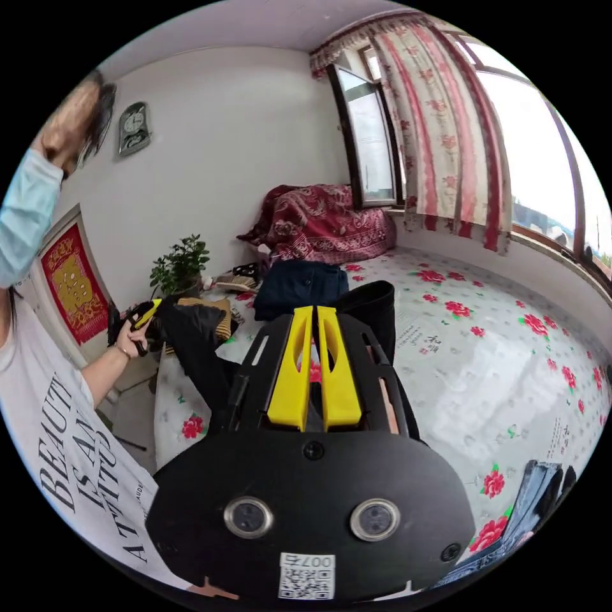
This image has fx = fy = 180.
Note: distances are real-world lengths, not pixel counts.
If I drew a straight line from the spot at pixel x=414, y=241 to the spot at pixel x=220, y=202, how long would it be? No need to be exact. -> Best guess: 1.64 meters.
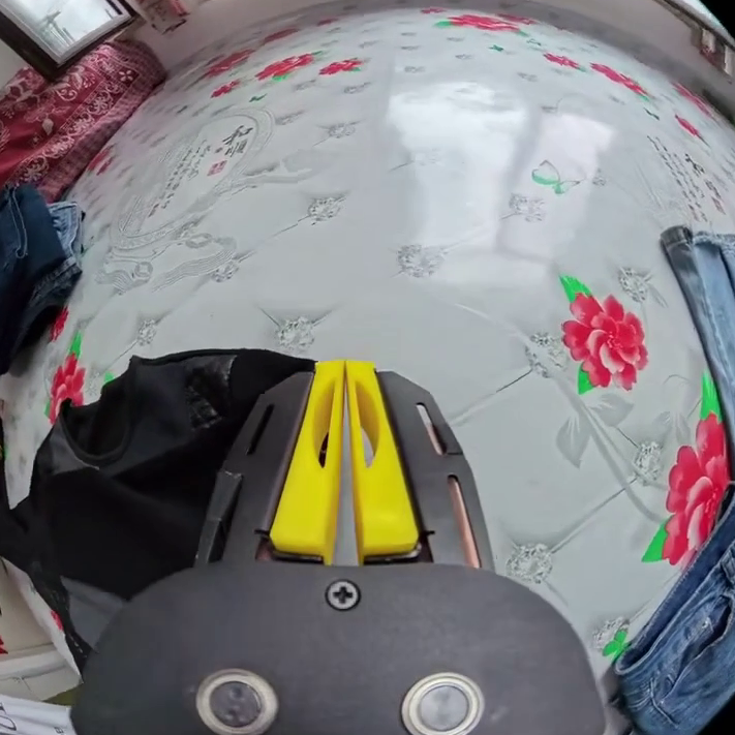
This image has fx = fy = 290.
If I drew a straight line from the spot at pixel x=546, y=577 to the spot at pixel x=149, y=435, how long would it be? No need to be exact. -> Best guess: 0.33 meters.
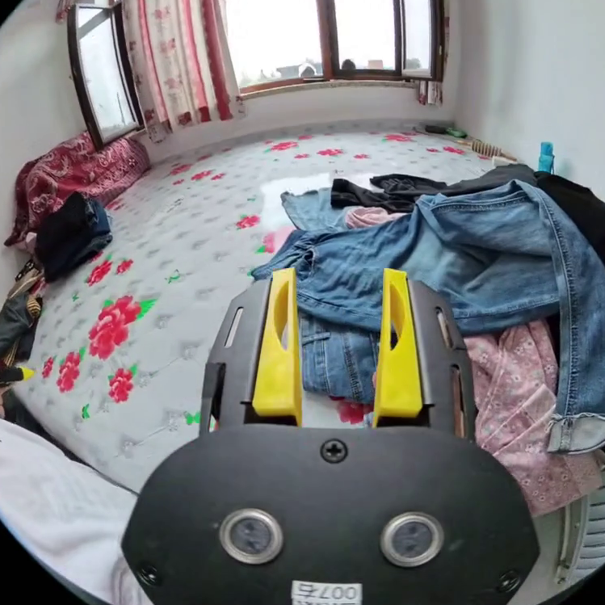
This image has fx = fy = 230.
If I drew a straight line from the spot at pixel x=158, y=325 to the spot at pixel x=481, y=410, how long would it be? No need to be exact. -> Best guess: 0.60 meters.
